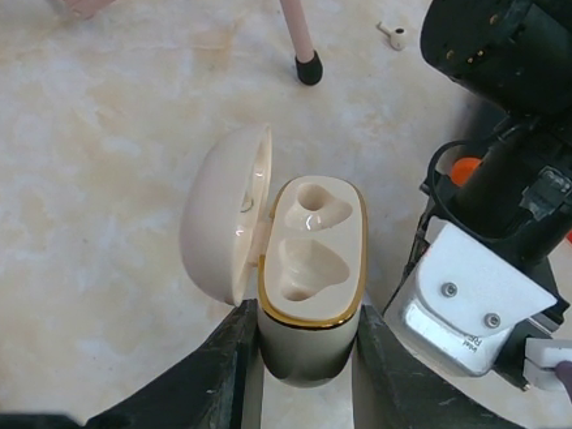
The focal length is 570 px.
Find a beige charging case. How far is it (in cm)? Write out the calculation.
Pixel: (305, 247)
Opposite edges: (206, 156), (355, 329)
Apparent size = sqrt((355 - 206)^2 + (329 - 156)^2) = 228 px
True size: about 4.8 cm
Depth = focal length * true size / apparent size = 570 * 4.8 / 228 = 12.0 cm
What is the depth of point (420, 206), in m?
0.431
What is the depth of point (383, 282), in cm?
39.6
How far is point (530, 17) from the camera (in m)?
0.200
